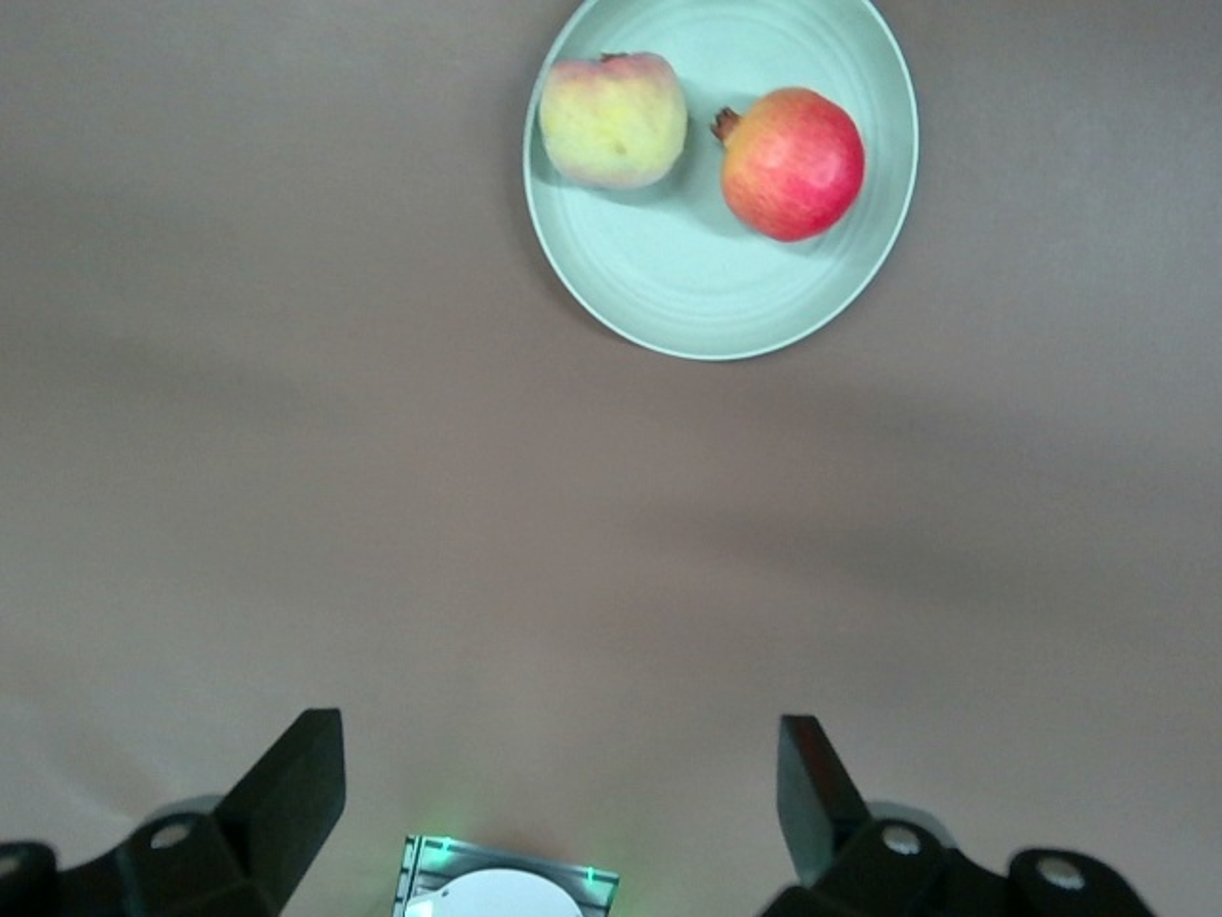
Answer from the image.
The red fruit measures 73 mm across.
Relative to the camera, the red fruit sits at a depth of 376 mm.
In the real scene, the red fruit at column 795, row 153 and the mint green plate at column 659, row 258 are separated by 112 mm, point to point.
